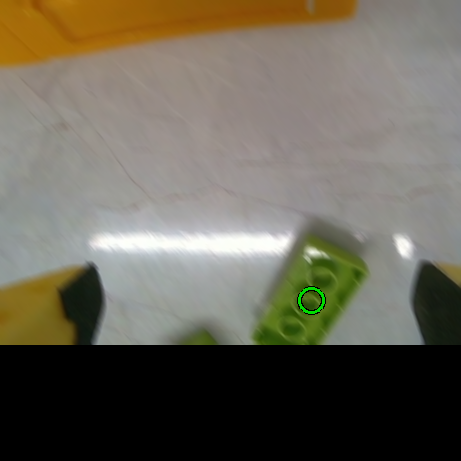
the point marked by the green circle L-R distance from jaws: 28 millimetres to the right.
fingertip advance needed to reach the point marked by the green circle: 67 millimetres.
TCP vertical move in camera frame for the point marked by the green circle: Down.
